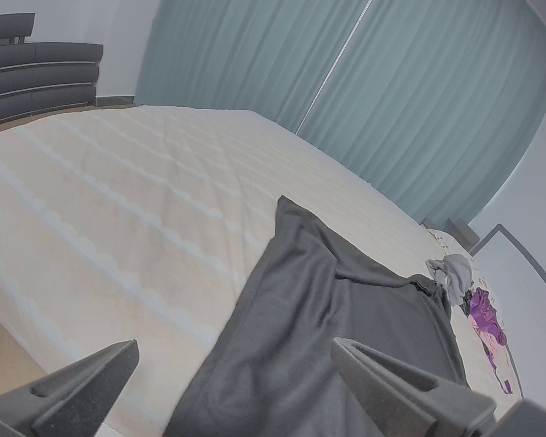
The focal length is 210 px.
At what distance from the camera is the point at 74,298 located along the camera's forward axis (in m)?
0.112

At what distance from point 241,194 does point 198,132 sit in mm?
277

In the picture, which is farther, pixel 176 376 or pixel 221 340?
pixel 221 340

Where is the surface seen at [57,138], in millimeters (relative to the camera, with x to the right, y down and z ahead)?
(-341, -145, 224)

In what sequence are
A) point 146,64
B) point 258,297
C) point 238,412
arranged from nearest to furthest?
point 238,412
point 258,297
point 146,64

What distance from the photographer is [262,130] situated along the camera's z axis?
922mm

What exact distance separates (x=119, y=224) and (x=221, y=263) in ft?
0.397

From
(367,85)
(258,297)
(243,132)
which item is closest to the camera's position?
(258,297)

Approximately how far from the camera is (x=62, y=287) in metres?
0.111

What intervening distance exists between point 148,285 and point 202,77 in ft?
6.360

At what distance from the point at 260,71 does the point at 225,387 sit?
1.836 metres

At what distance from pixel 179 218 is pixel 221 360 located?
0.558 feet

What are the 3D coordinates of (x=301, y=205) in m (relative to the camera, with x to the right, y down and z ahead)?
(0.062, -0.029, 0.459)

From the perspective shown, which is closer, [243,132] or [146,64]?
[243,132]

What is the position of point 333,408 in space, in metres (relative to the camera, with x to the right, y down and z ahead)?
(0.064, 0.170, 0.146)

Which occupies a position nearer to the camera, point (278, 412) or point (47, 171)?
point (278, 412)

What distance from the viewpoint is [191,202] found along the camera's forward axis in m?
0.278

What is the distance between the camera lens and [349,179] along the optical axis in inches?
40.53

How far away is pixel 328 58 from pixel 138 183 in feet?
5.424

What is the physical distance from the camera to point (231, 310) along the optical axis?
18.7 cm

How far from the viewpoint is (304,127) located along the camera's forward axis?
1587mm

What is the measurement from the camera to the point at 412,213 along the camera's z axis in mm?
1667

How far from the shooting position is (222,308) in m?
0.183
